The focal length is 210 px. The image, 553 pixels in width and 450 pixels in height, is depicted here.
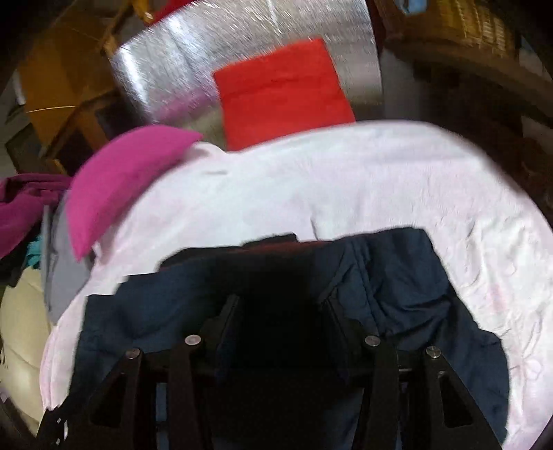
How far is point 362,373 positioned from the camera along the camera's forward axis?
0.062m

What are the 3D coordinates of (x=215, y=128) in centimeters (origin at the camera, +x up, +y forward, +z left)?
(44.3, 71.5, 25.0)

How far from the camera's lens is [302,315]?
0.435ft

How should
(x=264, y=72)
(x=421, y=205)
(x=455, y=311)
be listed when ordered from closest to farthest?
(x=455, y=311), (x=421, y=205), (x=264, y=72)

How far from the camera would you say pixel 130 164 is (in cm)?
31.0

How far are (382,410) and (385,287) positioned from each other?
10.9cm

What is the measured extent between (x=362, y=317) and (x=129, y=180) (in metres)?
0.432

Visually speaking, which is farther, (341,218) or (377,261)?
(341,218)

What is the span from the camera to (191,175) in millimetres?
394

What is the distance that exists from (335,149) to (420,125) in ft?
0.829

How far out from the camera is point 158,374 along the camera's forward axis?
0.197 ft

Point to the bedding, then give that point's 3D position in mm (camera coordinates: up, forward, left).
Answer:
(380,180), at (87, 266, -141)

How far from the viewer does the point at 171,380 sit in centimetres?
5.1

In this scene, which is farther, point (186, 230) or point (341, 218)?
point (186, 230)

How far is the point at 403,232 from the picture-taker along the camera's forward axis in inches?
6.28

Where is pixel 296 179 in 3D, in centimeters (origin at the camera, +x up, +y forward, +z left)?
(9.8, 32.2, -2.5)

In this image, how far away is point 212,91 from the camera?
60.1 cm

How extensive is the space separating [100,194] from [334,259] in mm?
424
